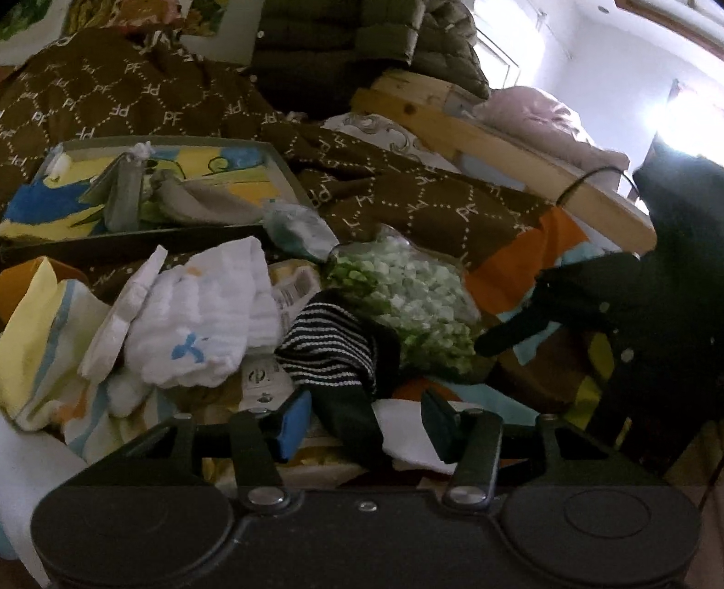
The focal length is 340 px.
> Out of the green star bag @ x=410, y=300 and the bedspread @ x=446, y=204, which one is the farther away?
The bedspread.
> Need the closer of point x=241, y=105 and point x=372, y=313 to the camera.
Point x=372, y=313.
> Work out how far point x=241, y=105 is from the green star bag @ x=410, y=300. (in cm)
51.2 cm.
